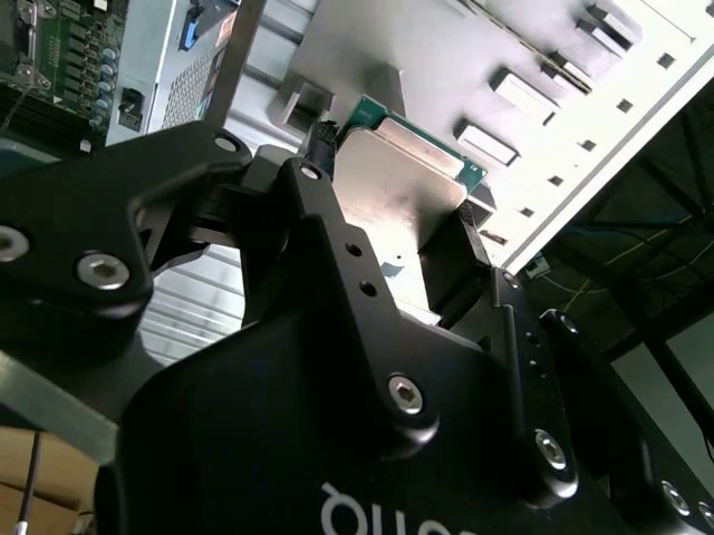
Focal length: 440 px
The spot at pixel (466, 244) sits 5.5 in from the camera.
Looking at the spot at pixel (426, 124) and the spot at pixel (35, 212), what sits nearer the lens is the spot at pixel (35, 212).
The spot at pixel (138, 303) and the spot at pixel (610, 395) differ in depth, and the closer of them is the spot at pixel (138, 303).
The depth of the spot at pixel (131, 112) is 7.9 in.
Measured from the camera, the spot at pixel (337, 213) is 4.0 in away.
